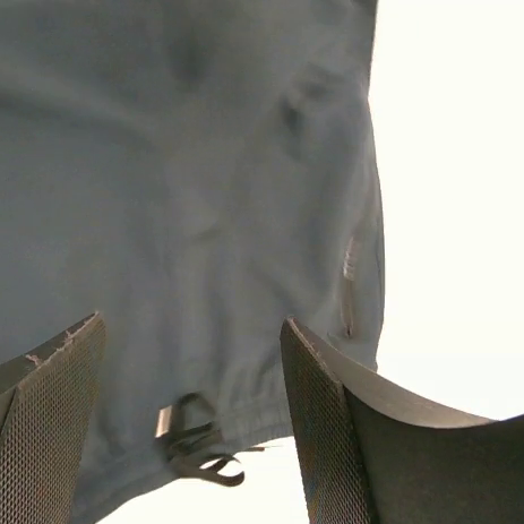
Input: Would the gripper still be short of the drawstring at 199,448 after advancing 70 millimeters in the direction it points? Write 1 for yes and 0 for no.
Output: 0
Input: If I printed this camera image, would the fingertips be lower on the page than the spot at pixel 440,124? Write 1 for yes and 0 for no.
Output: 1
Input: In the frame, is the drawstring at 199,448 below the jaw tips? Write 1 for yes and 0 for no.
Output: 1
